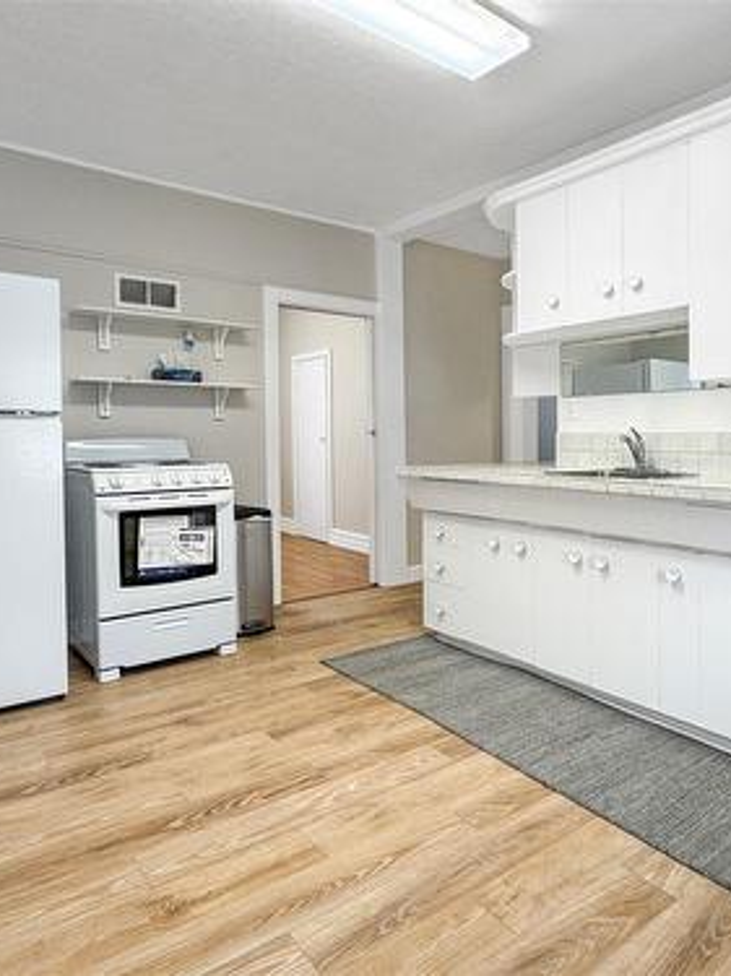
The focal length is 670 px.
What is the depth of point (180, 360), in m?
3.834
